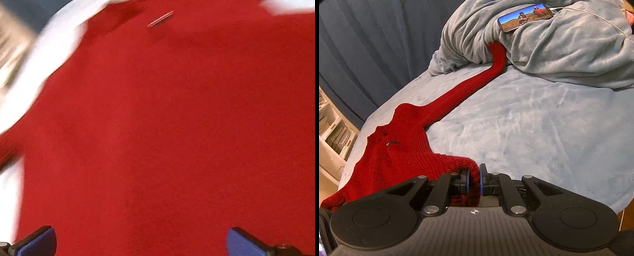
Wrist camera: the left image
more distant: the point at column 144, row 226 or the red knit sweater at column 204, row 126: the red knit sweater at column 204, row 126
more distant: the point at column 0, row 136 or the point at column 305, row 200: the point at column 0, row 136
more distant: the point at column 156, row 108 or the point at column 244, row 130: the point at column 156, row 108
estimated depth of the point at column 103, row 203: 21.5 centimeters
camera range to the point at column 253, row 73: 21.8 centimeters
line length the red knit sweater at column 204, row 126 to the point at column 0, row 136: 33.4 centimeters
